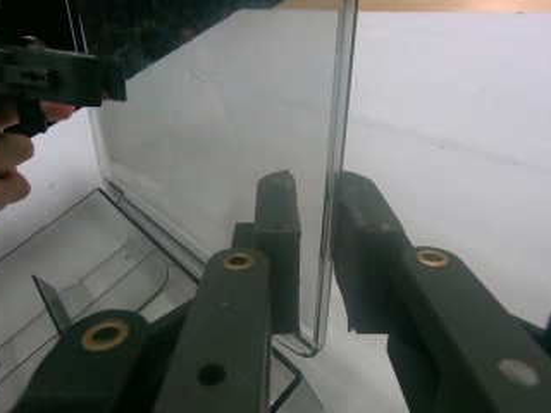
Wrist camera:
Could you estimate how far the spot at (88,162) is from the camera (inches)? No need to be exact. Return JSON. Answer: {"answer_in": 14}
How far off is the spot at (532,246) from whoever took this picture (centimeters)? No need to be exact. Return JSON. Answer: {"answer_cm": 16}
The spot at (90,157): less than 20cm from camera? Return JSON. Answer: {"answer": false}
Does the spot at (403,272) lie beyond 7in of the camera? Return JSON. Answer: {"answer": false}
